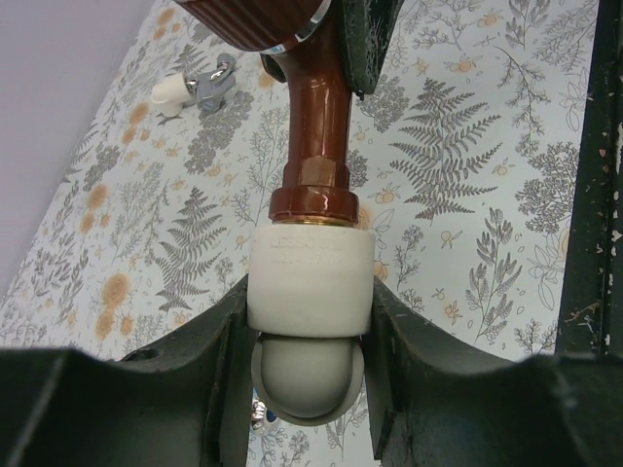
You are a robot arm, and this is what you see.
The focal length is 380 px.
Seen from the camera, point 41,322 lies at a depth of 51.2 centimeters.
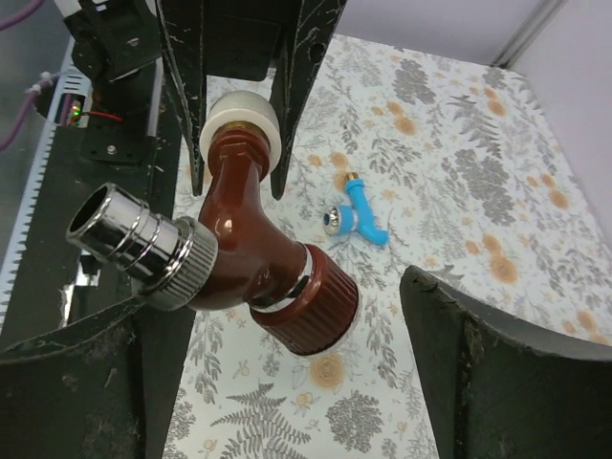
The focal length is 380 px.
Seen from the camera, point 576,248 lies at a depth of 60.9 centimeters.
